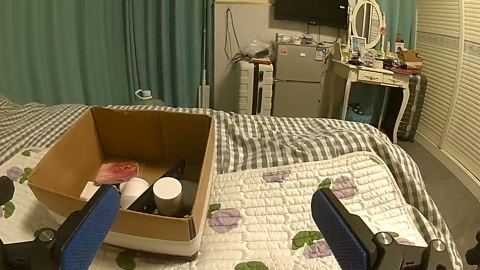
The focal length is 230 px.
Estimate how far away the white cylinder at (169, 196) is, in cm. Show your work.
Physical size ~ 3.3 cm
Endpoints: (154, 197), (182, 196)
Apparent size = sqrt((182 - 154)**2 + (197 - 196)**2) = 28 px
Distance = focal length * physical size / apparent size = 230 * 3.3 / 28 = 27.1 cm
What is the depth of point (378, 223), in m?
0.25
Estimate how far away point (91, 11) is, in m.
1.51
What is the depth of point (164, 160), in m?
0.40
